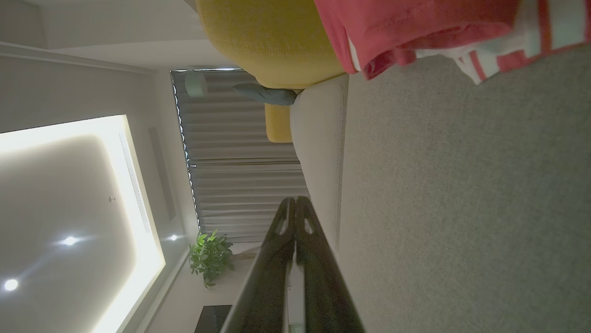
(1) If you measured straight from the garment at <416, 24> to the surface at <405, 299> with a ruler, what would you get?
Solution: 0.7 feet
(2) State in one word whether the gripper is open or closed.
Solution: Closed
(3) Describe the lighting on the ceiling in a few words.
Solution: Bright, glowing recessed lighting
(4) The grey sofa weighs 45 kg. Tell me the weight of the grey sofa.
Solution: The grey sofa weighs 45 kg.
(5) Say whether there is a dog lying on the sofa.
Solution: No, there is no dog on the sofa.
